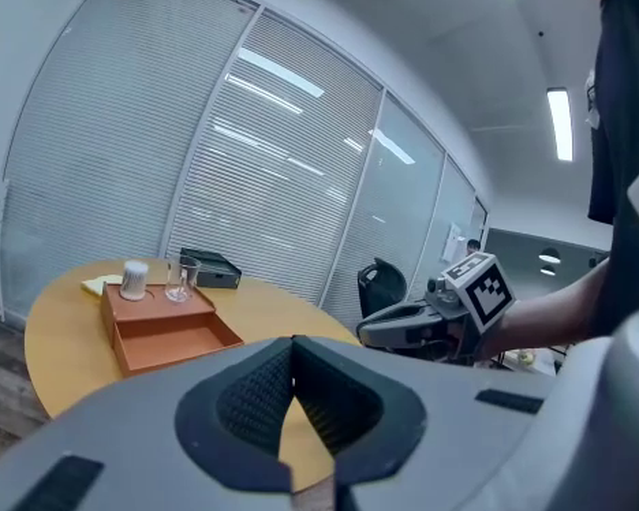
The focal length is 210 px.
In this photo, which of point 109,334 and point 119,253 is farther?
point 119,253

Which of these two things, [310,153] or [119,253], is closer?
[119,253]

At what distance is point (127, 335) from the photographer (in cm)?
29.4

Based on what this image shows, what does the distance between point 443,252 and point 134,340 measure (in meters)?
2.825

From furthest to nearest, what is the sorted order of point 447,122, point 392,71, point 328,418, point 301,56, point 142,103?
point 447,122, point 392,71, point 301,56, point 142,103, point 328,418

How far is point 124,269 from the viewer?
0.318 meters

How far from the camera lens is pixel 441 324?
8.88 inches

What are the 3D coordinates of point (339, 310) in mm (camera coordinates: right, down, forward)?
(162, 443, 1657)

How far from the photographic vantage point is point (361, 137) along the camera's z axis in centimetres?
136.5

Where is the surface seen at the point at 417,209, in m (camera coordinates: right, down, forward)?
(0.949, -0.420, 1.905)

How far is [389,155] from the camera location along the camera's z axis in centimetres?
156.1

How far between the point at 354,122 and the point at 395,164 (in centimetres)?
53.1

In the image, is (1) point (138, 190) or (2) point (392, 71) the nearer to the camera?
(1) point (138, 190)

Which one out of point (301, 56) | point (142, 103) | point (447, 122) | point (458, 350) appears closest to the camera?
point (458, 350)

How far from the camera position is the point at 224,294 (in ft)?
2.405

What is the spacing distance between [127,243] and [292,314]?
899mm

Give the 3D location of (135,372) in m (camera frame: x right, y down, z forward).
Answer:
(-0.260, 0.185, 0.216)

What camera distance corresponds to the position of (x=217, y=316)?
0.462 meters

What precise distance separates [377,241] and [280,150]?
1.044 metres

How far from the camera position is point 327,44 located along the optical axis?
1.023 m

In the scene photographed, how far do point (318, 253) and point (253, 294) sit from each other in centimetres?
64.8

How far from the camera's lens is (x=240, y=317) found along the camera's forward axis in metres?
0.623

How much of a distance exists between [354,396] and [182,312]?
1.522 ft
